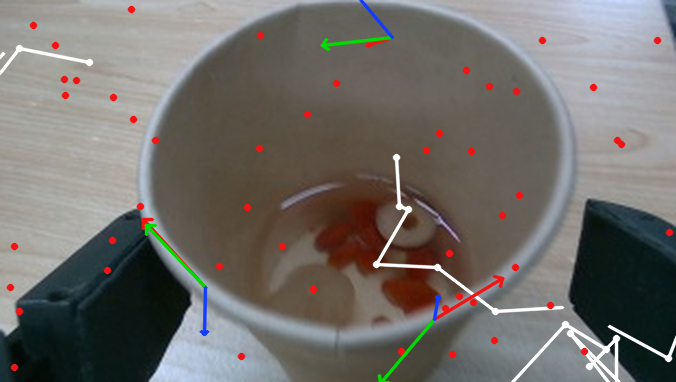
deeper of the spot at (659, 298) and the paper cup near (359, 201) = paper cup near (359, 201)
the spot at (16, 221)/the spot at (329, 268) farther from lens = spot at (16, 221)
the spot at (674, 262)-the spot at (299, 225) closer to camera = spot at (674, 262)
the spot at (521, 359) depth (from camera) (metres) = 0.13
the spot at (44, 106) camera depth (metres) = 0.21
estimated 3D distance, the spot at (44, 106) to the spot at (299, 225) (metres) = 0.15
